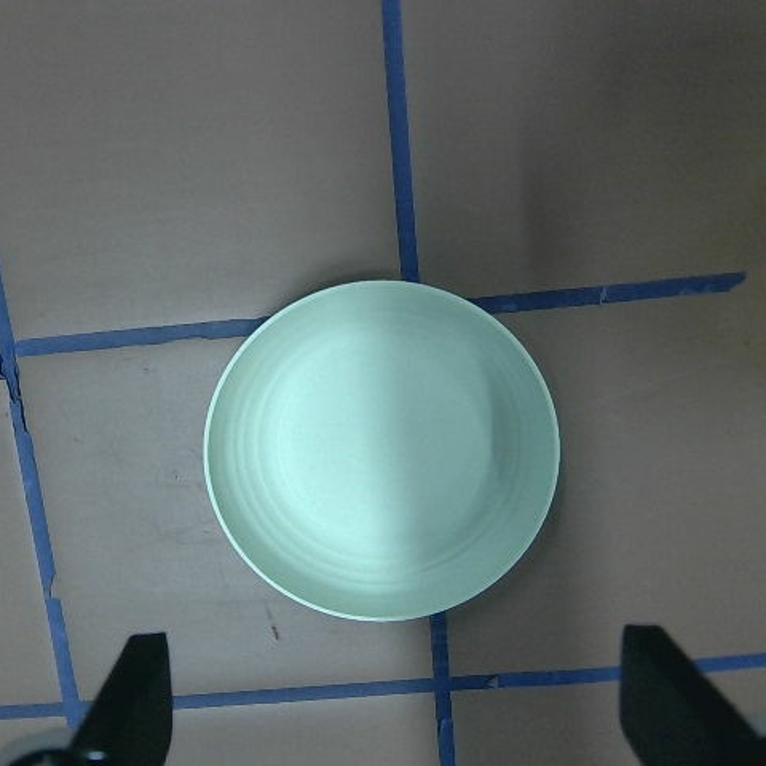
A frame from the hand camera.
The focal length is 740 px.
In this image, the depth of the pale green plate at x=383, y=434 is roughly 43.8 centimeters.
